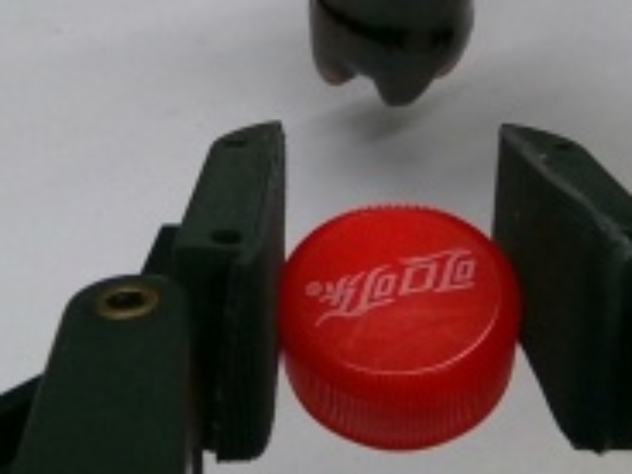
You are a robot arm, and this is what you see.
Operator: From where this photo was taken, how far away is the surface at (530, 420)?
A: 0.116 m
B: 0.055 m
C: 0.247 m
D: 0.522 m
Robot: C
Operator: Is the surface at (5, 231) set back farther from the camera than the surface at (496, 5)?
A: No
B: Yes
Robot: A
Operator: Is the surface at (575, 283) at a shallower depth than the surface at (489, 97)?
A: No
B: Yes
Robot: B
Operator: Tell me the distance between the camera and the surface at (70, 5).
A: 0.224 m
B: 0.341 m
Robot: B
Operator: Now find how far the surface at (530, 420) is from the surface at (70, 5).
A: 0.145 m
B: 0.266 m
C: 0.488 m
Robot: B
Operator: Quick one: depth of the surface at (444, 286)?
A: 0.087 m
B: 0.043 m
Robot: A
